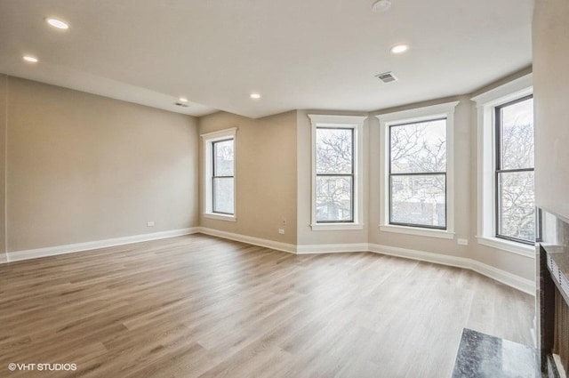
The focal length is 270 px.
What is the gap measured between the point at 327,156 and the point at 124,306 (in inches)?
156

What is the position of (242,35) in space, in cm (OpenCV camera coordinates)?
(-39, -144, 255)

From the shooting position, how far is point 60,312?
273cm

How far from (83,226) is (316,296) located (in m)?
4.72

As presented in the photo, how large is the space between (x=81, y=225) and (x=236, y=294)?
12.7 feet

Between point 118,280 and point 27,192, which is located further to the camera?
point 27,192

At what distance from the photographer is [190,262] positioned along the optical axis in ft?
14.7

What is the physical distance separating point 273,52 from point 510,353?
316cm

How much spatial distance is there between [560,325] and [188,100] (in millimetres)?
4883

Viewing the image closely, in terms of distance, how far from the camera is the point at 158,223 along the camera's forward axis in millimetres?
6352

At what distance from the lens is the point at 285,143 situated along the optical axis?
17.5ft

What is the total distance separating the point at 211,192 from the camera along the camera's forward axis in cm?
710

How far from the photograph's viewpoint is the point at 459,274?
3902 millimetres

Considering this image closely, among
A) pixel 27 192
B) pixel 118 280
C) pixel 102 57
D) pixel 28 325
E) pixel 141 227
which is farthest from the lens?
pixel 141 227

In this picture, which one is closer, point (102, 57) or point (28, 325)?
point (28, 325)

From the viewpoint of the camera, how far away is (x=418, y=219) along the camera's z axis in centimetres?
476

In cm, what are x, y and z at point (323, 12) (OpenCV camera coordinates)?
(32, -144, 223)

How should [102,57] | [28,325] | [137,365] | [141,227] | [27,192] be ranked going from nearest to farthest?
[137,365] → [28,325] → [102,57] → [27,192] → [141,227]

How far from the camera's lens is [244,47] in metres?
2.79

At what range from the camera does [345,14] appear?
2.25 meters

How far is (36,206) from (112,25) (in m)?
3.96

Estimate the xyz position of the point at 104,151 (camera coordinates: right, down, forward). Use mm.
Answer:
(-3602, -747, 5469)

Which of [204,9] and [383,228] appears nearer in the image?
[204,9]
